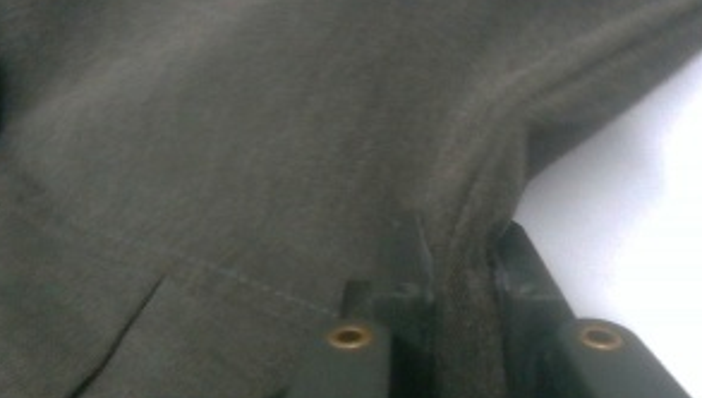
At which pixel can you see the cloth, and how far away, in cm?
[252,85], 14.6 cm

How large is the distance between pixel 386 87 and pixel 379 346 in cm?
7.2

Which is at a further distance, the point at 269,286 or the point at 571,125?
the point at 269,286

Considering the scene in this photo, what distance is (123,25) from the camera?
0.172 m

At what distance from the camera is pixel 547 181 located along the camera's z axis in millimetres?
107

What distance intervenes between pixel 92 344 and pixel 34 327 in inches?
0.91

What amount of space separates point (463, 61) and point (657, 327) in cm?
7.3

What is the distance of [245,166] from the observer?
147 millimetres

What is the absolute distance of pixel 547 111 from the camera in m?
0.089

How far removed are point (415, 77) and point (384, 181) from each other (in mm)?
25

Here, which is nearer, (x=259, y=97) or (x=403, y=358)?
(x=403, y=358)

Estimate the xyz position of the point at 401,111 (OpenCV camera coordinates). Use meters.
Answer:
(0.012, -0.020, 0.121)

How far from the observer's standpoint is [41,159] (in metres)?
0.181

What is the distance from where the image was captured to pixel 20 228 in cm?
18.0

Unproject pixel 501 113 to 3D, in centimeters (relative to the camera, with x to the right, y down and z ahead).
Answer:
(2.7, -1.5, 9.1)

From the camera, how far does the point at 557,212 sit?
0.346ft

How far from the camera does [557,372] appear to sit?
66 millimetres

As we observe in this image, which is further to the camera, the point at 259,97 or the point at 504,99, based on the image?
the point at 259,97
